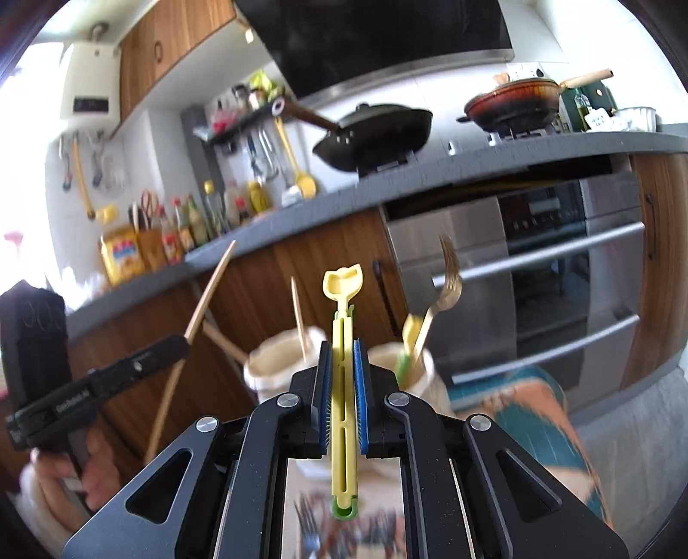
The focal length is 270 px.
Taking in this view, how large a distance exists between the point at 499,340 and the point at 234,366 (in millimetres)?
629

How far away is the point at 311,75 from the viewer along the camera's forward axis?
0.731 metres

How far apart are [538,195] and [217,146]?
1200mm

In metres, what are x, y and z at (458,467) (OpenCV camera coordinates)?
(0.034, 0.055, 0.060)

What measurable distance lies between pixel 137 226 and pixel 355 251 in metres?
0.865

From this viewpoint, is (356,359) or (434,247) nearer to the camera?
(356,359)

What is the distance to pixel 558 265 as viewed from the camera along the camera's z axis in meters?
0.369

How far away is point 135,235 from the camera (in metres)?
0.733

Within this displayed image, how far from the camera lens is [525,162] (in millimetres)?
310

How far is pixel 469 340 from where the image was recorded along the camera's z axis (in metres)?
0.461

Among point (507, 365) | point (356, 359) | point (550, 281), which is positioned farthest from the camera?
point (507, 365)

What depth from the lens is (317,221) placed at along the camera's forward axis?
42.7cm

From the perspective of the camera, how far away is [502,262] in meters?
0.363

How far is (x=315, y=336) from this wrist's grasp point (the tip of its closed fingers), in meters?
0.113

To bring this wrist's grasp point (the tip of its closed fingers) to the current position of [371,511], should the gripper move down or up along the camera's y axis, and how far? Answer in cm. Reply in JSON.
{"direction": "down", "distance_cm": 17.5}

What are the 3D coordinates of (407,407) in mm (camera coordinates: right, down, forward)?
(20, 38, 75)

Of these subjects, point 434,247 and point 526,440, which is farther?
point 434,247

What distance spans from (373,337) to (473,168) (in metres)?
0.353

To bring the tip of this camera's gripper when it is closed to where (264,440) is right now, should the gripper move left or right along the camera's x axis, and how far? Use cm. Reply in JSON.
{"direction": "left", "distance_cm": 2.2}

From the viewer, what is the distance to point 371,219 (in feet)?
1.418

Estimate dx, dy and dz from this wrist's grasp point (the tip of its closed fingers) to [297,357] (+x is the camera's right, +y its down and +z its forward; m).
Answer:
(-0.047, 0.034, 0.119)

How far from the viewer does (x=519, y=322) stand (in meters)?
0.428

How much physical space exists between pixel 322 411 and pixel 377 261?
37.9 cm

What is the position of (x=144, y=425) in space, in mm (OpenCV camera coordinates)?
(-384, 271, 345)

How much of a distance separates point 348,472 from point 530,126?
774 mm

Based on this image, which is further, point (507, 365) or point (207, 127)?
point (207, 127)

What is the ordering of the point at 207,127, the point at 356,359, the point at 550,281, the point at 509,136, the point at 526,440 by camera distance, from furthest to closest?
the point at 207,127 > the point at 509,136 > the point at 550,281 > the point at 526,440 > the point at 356,359
